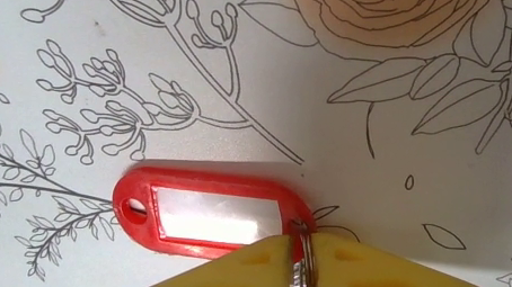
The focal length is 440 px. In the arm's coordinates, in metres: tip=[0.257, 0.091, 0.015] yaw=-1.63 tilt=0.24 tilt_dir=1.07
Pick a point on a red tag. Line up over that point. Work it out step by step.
Red tag: at (214, 211)
Where the gripper would land: (307, 235)
Offset right in the image ~ -0.021 m
Offset up in the image ~ 0.005 m
Image right, in the arm's axes = (cos(yaw), sin(yaw)) = (cos(-1.63), sin(-1.63)) = (-0.059, -0.998)
Image up, in the arm's axes = (-sin(yaw), cos(yaw)) = (0.998, -0.059)
Move = offset right * image right + offset up * image up = -0.021 * (-0.059, -0.998) + 0.005 * (0.998, -0.059) = (0.006, 0.021) m
Target = tip + move = (0.257, 0.091) + (0.006, 0.021) = (0.263, 0.112) m
Length of the move = sqrt(0.006**2 + 0.021**2) = 0.022 m
Lined up to begin with (within 0.02 m)? 0.022 >= 0.02, so no
